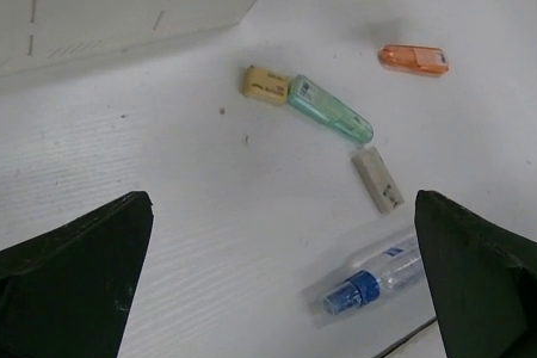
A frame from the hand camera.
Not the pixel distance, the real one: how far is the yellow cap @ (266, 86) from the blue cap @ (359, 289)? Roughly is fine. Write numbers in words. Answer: sixteen centimetres
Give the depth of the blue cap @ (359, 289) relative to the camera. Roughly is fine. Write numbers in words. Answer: thirty-three centimetres
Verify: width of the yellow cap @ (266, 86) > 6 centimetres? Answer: no
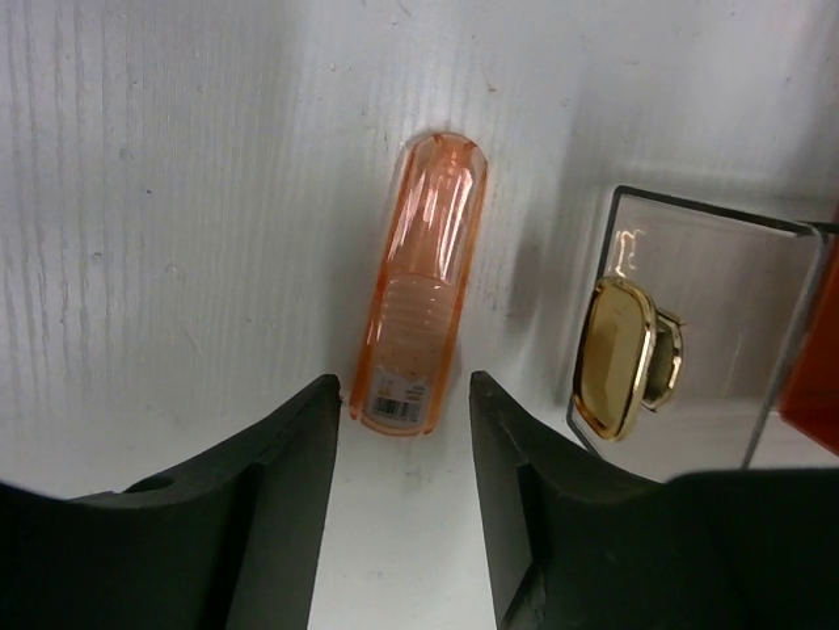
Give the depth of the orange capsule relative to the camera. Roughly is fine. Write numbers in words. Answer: fourteen centimetres
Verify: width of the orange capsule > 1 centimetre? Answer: yes
